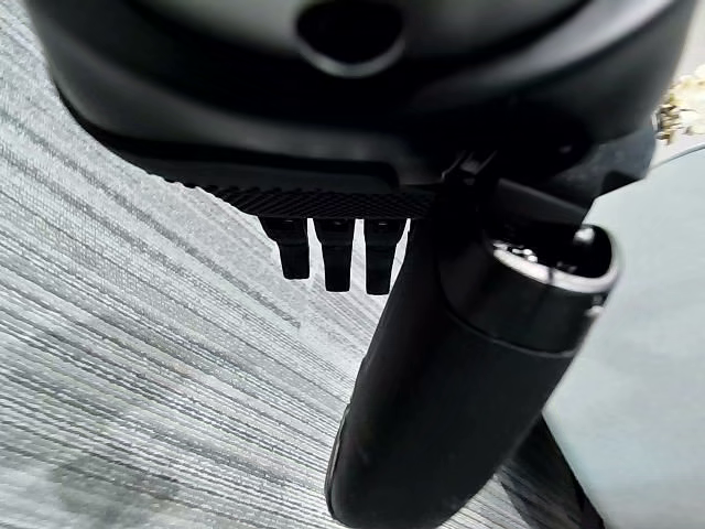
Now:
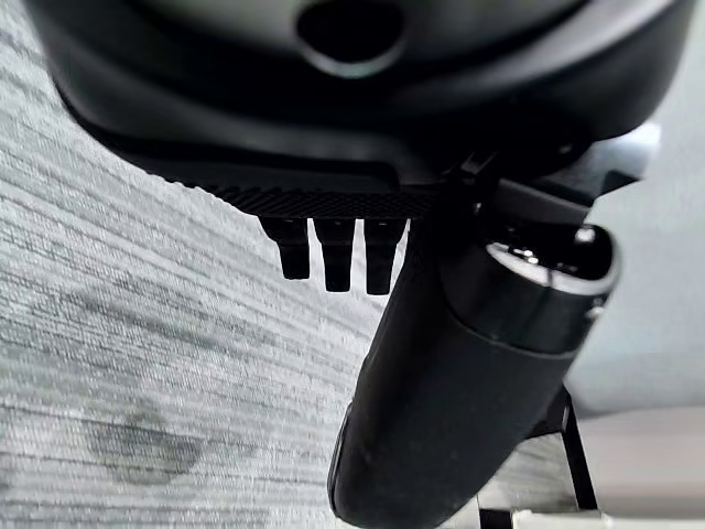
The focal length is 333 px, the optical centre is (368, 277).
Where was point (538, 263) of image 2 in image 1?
on the gripper
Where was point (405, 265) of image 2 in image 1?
on the gripper
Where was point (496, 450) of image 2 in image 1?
on the gripper
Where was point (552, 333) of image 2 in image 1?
on the gripper
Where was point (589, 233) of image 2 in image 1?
on the gripper
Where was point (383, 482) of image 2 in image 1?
on the gripper
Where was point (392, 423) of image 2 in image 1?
on the gripper
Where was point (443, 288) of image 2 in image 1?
on the gripper
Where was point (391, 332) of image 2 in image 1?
on the gripper
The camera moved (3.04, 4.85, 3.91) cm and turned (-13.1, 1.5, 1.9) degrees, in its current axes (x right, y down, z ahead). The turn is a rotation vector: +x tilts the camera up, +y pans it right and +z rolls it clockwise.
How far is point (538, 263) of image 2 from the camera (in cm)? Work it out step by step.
In image 1: it moves with the camera, so can't triangulate
Depth: about 4.6 cm
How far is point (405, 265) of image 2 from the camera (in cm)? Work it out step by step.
In image 1: it moves with the camera, so can't triangulate
Depth: about 6.5 cm
